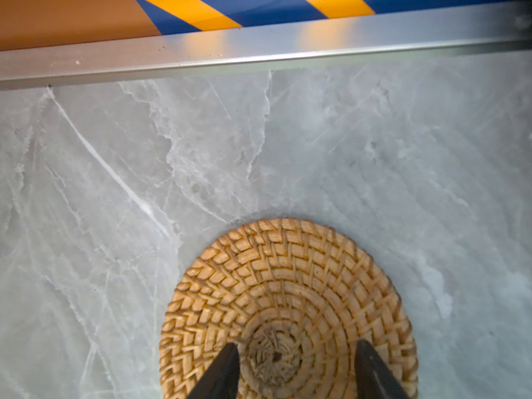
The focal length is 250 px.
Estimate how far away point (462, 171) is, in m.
0.108
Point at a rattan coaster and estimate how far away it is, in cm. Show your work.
Location: (283, 289)
Endpoints: (162, 329), (411, 329)
Span in pixels = 411 - 162 = 249 px
Physical span ≈ 10.6 cm
Distance = focal length * physical span / span in pixels = 250 * 10.6 / 249 = 10.6 cm
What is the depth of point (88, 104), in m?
0.140
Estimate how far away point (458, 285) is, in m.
0.102
